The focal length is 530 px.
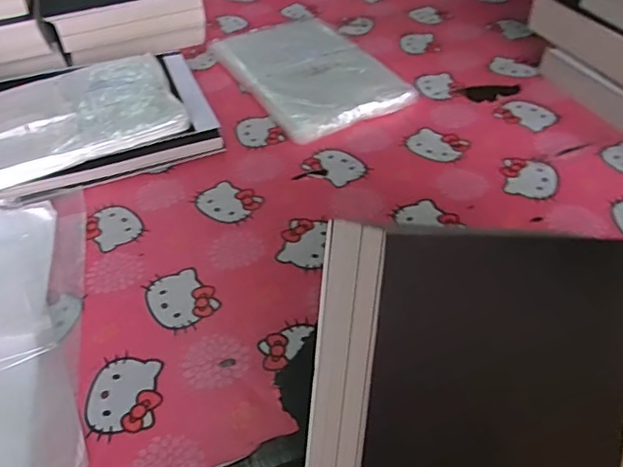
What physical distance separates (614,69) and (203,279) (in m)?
0.656

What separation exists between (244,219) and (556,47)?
1.935 ft

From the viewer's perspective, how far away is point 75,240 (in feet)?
2.129

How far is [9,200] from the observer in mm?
677

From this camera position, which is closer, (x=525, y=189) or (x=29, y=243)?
(x=29, y=243)

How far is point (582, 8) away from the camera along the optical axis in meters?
0.850

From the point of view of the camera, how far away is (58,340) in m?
0.543

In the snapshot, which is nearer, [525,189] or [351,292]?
[351,292]

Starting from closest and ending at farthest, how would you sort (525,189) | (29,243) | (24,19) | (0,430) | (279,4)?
(0,430)
(29,243)
(525,189)
(24,19)
(279,4)

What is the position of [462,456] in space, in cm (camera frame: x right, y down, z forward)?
(14.6, 22.1, 55.3)

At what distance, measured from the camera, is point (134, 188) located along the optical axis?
728 mm

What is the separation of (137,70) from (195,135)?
0.585 feet

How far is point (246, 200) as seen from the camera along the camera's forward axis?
71.4 centimetres

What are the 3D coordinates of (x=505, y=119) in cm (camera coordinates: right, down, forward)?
(29.3, -17.6, 86.6)

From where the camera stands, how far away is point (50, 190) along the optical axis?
697mm

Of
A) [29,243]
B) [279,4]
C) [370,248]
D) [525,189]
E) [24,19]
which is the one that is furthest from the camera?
[279,4]

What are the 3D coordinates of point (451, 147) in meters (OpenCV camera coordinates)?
(0.199, -0.126, 0.809)

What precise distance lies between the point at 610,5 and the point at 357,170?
441mm

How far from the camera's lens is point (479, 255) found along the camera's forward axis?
521mm

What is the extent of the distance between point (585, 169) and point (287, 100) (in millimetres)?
429

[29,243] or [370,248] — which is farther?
[29,243]

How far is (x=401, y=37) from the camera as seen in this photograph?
105.4cm

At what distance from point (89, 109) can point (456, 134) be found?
54.7cm
